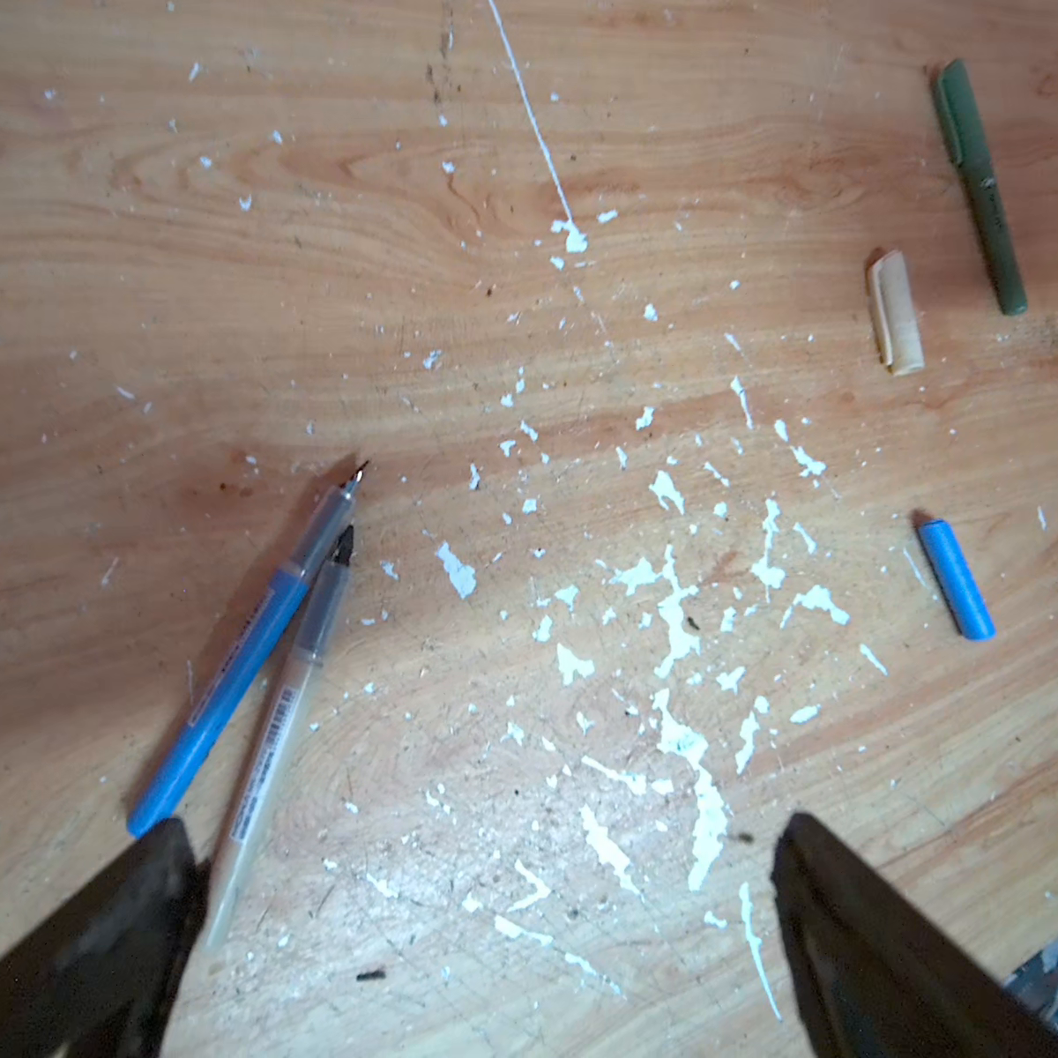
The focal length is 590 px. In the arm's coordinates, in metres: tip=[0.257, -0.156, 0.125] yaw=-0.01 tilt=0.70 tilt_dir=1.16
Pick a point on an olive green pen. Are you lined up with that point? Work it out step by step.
Olive green pen: pixel (981, 188)
Spot straight below the gripper: (366, 730)
Error right in the image ~ 0.331 m
Error up in the image ~ 0.256 m
Image right, in the arm's axes = (cos(yaw), sin(yaw)) = (cos(-0.01), sin(-0.01)) = (1.000, -0.010)
Image up, in the arm's axes = (-sin(yaw), cos(yaw)) = (0.010, 1.000)
Move = error right * image right + error up * image up = 0.331 * (1.000, -0.010) + 0.256 * (0.010, 1.000) = (0.334, 0.253) m
New position = tip + move = (0.257, -0.156) + (0.334, 0.253) = (0.591, 0.097) m
Distance to move = sqrt(0.334**2 + 0.253**2) = 0.419 m
Lined up (within 0.02 m)? 0.419 >= 0.02, so no
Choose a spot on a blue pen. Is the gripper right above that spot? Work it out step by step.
Blue pen: pixel (232, 669)
Spot straight below the gripper: (366, 730)
Error right in the image ~ -0.042 m
Error up in the image ~ 0.021 m
Image right, in the arm's axes = (cos(yaw), sin(yaw)) = (cos(-0.01), sin(-0.01)) = (1.000, -0.010)
Image up, in the arm's axes = (-sin(yaw), cos(yaw)) = (0.010, 1.000)
Move = error right * image right + error up * image up = -0.042 * (1.000, -0.010) + 0.021 * (0.010, 1.000) = (-0.042, 0.021) m
New position = tip + move = (0.257, -0.156) + (-0.042, 0.021) = (0.215, -0.135) m
Distance to move = sqrt((-0.042)**2 + 0.021**2) = 0.047 m
Lined up (within 0.02 m)? 0.047 >= 0.02, so no
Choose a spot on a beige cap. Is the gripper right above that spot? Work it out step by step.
Beige cap: pixel (893, 312)
Spot straight below the gripper: (366, 730)
Error right in the image ~ 0.252 m
Error up in the image ~ 0.175 m
Image right, in the arm's axes = (cos(yaw), sin(yaw)) = (cos(-0.01), sin(-0.01)) = (1.000, -0.010)
Image up, in the arm's axes = (-sin(yaw), cos(yaw)) = (0.010, 1.000)
Move = error right * image right + error up * image up = 0.252 * (1.000, -0.010) + 0.175 * (0.010, 1.000) = (0.254, 0.172) m
New position = tip + move = (0.257, -0.156) + (0.254, 0.172) = (0.511, 0.016) m
Distance to move = sqrt(0.254**2 + 0.172**2) = 0.307 m
Lined up (within 0.02 m)? 0.307 >= 0.02, so no
